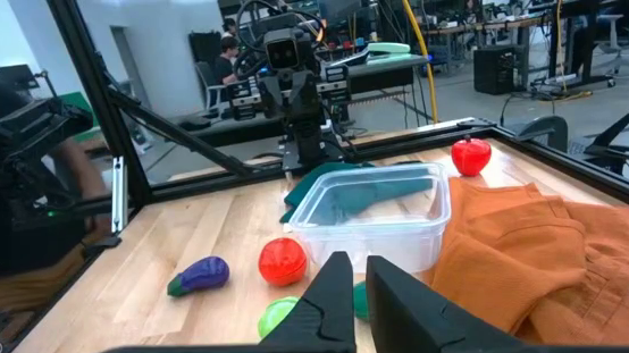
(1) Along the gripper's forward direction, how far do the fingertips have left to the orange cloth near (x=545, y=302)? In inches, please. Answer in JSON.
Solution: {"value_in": 5}
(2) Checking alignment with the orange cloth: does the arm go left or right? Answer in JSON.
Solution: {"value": "right"}
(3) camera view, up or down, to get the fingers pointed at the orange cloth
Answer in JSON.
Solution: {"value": "down"}
